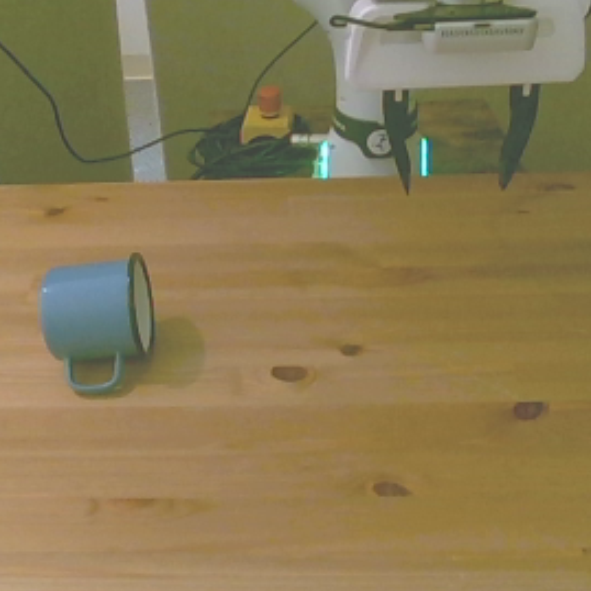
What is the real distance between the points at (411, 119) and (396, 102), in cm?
2.1
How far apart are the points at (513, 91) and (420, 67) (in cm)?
8.3
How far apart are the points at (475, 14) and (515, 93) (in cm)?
8.5
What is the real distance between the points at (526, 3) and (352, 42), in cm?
14.0
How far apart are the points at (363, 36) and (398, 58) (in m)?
0.036
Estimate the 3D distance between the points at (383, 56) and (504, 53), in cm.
9.8
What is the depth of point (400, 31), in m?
0.706
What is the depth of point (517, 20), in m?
0.699
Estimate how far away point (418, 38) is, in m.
0.708
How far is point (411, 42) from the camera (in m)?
0.707
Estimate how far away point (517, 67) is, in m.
0.712
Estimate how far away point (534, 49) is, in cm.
70.6
